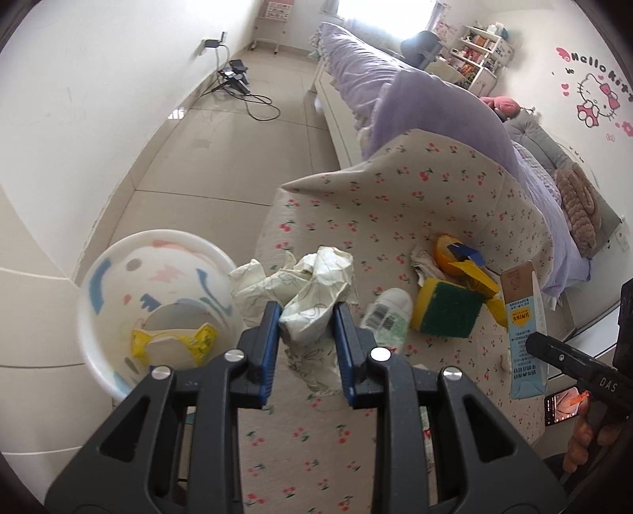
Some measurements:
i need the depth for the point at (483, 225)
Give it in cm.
Depth: 28.4 cm.
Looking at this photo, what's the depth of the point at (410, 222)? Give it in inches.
Looks like 13.1 in.
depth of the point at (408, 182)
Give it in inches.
Estimated at 10.6 in.
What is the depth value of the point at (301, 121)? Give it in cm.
I'd say 110.1 cm.
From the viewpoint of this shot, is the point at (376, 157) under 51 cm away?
yes
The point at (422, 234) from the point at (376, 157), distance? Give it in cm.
I'd say 14.1 cm.
